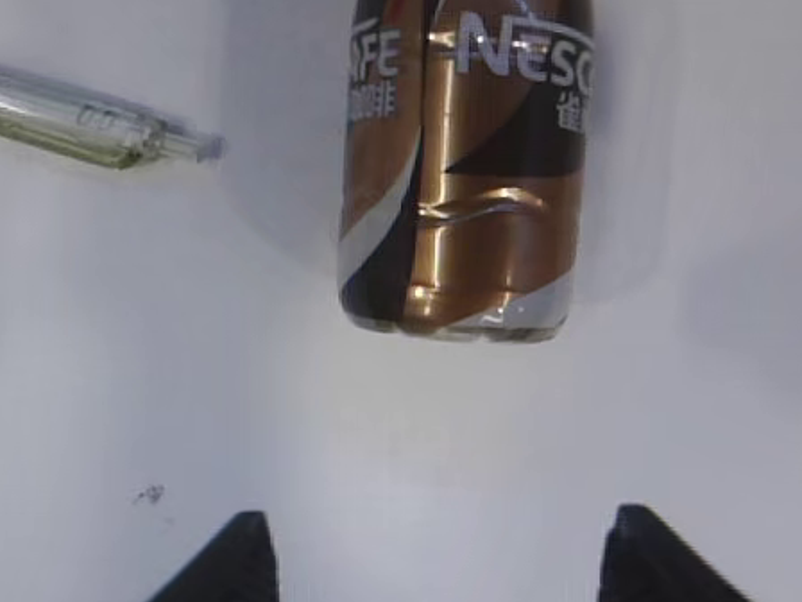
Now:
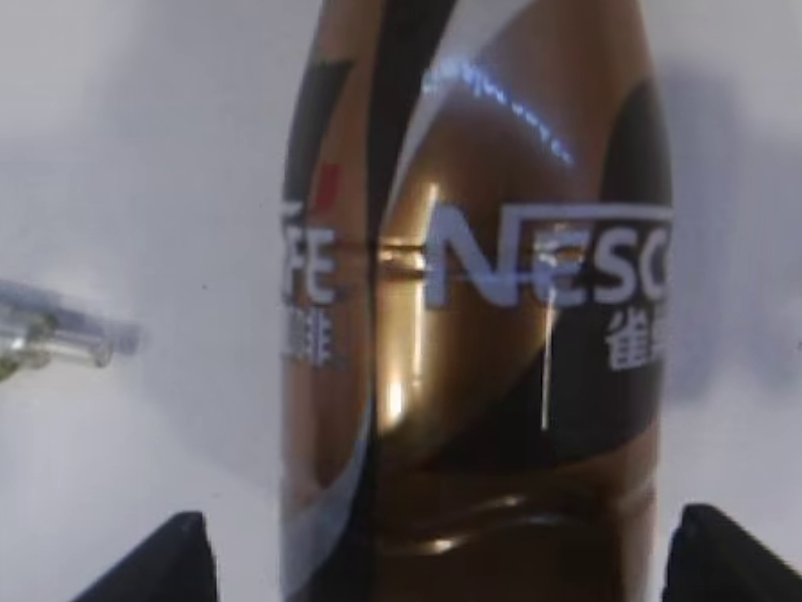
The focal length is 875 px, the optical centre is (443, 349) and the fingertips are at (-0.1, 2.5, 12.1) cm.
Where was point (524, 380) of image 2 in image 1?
[511, 121]
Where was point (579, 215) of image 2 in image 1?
[544, 28]
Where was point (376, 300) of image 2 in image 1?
[426, 69]
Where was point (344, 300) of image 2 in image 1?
[405, 72]
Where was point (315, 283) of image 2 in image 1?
[385, 65]
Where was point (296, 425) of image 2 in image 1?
[362, 162]
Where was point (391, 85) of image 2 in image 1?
out of view
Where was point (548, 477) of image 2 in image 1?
[523, 183]
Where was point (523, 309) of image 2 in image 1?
[511, 78]
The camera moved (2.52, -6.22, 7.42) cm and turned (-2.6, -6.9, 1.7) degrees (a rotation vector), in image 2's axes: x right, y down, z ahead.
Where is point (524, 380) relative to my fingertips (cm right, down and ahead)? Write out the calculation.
In image 1: (511, 121)
Lens distortion: small
Without the rotation = (511, 121) rotated by (2.6, 6.9, -1.7) degrees = (613, 70)
Parallax in y = 70 − 380 = -310 px
Pixels from centre = 70 − 349 = -279 px
Depth = (focal length × move down − pixels from centre × move ahead) / parallax = (875 × (-6.22) − (-279) × 7.42) / (-310) = (-5442.5 − (-2070.18)) / (-310) = -3372.32 / (-310) = 10.9 cm
Right of the camera = (x − centre x) × depth / focal length = (524 − 443) × 10.9 / 875 = 1.0 cm
Down from the camera = (y − centre y) × depth / focal length = (380 − 349) × 10.9 / 875 = 0.4 cm
From the fingertips = (right, down, depth) − fingertips = (1.0, 0.4, 10.9) − (-0.1, 2.5, 12.1) = (1.1, -2.1, -1.2) cm
Between the fingers? no
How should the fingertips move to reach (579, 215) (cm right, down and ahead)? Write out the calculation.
In image 1: (544, 28)
Lens distortion: small
Without the rotation = (544, 28) rotated by (2.6, 6.9, -1.7) degrees = (645, -30)
Parallax in y = -30 − 215 = -245 px
Pixels from centre = -30 − 349 = -379 px
Depth = (focal length × move down − pixels from centre × move ahead) / parallax = (875 × (-6.22) − (-379) × 7.42) / (-245) = (-5442.5 − (-2812.18)) / (-245) = -2630.32 / (-245) = 10.7 cm
Right of the camera = (x − centre x) × depth / focal length = (579 − 443) × 10.7 / 875 = 1.7 cm
Down from the camera = (y − centre y) × depth / focal length = (215 − 349) × 10.7 / 875 = -1.6 cm
From the fingertips = (right, down, depth) − fingertips = (1.7, -1.6, 10.7) − (-0.1, 2.5, 12.1) = (1.8, -4.1, -1.4) cm
Between the fingers? no
